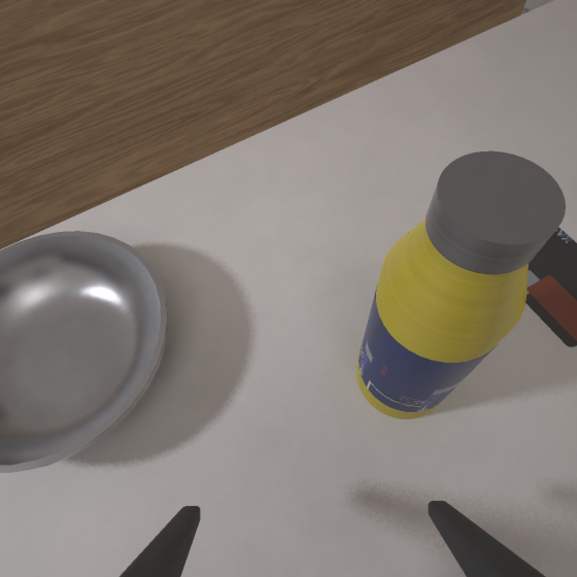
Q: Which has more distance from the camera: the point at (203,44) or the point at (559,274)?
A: The point at (203,44)
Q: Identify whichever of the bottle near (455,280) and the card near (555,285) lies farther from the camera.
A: The card
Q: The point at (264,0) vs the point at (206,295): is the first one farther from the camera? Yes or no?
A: Yes
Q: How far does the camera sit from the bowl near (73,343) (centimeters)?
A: ~23.9 centimeters
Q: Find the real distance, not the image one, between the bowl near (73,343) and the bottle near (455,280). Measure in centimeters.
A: ~20.8 centimeters
